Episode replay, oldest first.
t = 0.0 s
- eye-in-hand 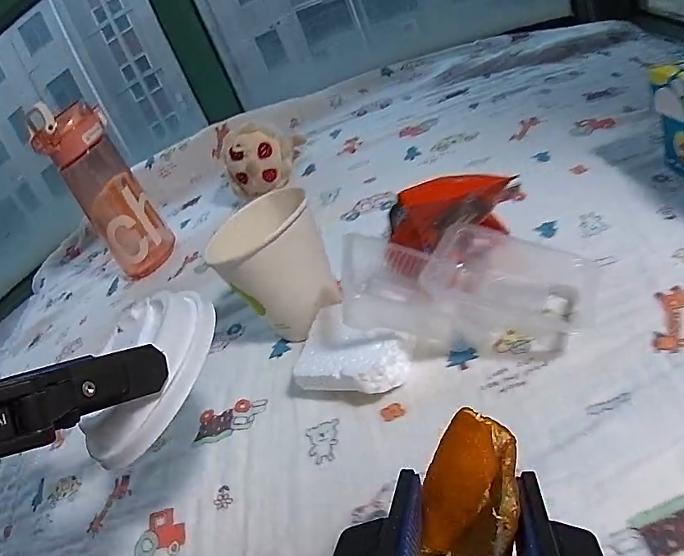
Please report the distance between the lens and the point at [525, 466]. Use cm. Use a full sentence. From the lens, the point at [525, 466] is about 20.1 centimeters away.
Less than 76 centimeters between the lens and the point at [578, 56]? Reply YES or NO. YES
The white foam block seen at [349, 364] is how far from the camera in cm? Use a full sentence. The photo places the white foam block seen at [349, 364] at a depth of 26.8 centimeters.
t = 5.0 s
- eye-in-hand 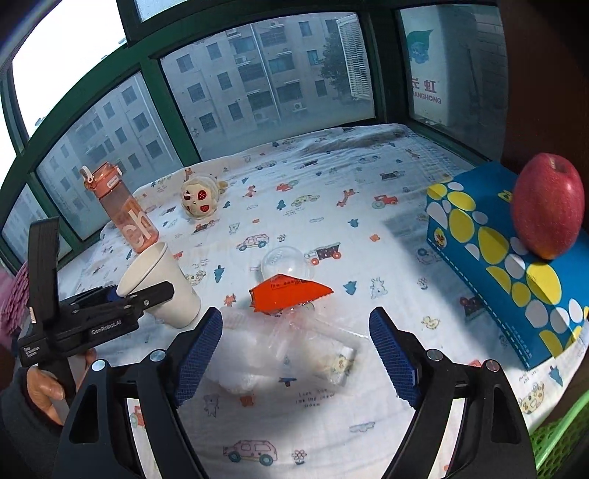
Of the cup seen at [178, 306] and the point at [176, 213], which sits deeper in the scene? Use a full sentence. Of the cup seen at [178, 306] and the point at [176, 213], the one farther from the camera is the point at [176, 213].
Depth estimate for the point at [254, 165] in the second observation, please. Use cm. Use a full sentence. Along the camera's viewing axis, the point at [254, 165] in the second observation is 55.9 centimeters out.
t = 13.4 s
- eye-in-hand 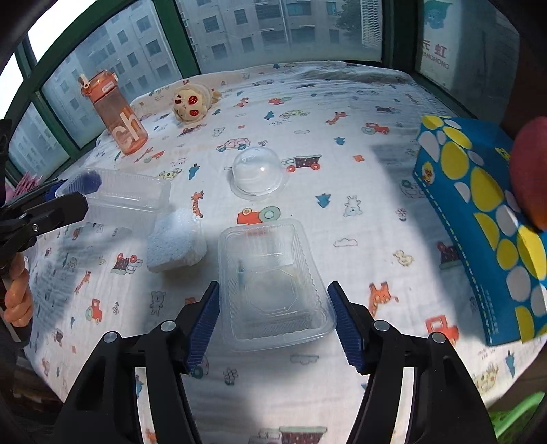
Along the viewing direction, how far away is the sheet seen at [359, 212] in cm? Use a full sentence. Along the camera's viewing axis, the sheet seen at [359, 212] is 19.8 centimeters out.
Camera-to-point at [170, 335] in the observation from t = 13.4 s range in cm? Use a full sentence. Measured from the camera, the point at [170, 335] in the observation from t = 13.4 s is 6.7 centimeters away.
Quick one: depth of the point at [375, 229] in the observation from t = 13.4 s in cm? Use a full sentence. The point at [375, 229] in the observation from t = 13.4 s has a depth from the camera of 18.4 centimeters.
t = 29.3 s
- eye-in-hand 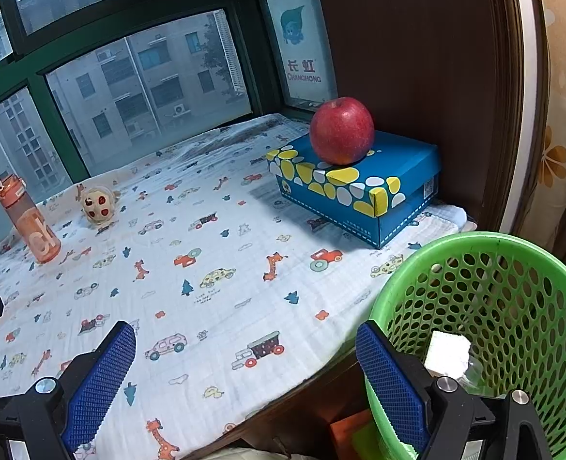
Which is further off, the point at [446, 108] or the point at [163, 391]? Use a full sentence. Ranking the point at [446, 108] and the point at [163, 391] by depth, the farther comes out as the point at [446, 108].
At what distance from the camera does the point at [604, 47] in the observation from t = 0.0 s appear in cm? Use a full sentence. From where the picture was taken, the point at [604, 47] in the observation from t = 0.0 s is about 59.4 centimeters away.
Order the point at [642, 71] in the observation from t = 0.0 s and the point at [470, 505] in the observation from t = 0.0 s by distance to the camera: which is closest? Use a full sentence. Looking at the point at [642, 71] in the observation from t = 0.0 s and the point at [470, 505] in the observation from t = 0.0 s, the camera sits closer to the point at [470, 505] in the observation from t = 0.0 s.
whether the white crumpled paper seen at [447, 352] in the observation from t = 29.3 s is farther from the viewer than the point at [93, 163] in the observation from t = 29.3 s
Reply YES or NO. NO
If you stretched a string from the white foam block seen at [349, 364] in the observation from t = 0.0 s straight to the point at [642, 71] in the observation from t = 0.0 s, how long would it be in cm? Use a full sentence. Measured point to point, the white foam block seen at [349, 364] in the observation from t = 0.0 s and the point at [642, 71] in the observation from t = 0.0 s are 50.7 centimeters apart.
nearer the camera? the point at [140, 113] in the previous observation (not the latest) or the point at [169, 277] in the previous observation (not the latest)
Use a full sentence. Checking the point at [140, 113] in the previous observation (not the latest) against the point at [169, 277] in the previous observation (not the latest), the one with less depth is the point at [169, 277] in the previous observation (not the latest).
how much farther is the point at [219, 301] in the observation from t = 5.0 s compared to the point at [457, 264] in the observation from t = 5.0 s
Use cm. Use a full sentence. Behind the point at [457, 264] in the observation from t = 5.0 s, at a greater camera distance, sits the point at [219, 301] in the observation from t = 5.0 s, by 7.6 centimeters.
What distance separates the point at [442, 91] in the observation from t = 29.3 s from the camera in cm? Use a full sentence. By my estimate, the point at [442, 91] in the observation from t = 29.3 s is 32.2 centimeters from the camera.
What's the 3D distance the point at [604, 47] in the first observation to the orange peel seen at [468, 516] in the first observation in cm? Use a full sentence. The segment joining the point at [604, 47] in the first observation and the orange peel seen at [468, 516] in the first observation has a length of 71.0 centimeters.
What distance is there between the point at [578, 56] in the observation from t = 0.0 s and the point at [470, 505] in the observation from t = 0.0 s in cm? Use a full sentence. The point at [470, 505] in the observation from t = 0.0 s lies at a distance from the point at [578, 56] in the observation from t = 0.0 s of about 67.5 centimeters.
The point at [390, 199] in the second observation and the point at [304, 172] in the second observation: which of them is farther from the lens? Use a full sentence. Of the point at [390, 199] in the second observation and the point at [304, 172] in the second observation, the more distant from the viewpoint is the point at [304, 172] in the second observation.
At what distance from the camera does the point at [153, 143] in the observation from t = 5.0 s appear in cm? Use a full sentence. From where the picture was taken, the point at [153, 143] in the observation from t = 5.0 s is about 50.0 centimeters away.
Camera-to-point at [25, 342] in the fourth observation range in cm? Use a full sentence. The point at [25, 342] in the fourth observation is at a depth of 33.2 centimeters.
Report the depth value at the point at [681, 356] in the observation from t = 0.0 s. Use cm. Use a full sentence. The z-distance from the camera to the point at [681, 356] in the observation from t = 0.0 s is 20.4 centimeters.
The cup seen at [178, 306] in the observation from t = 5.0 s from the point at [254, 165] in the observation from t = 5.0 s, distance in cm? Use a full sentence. In the real scene, the cup seen at [178, 306] in the observation from t = 5.0 s and the point at [254, 165] in the observation from t = 5.0 s are separated by 44.6 centimeters, point to point.
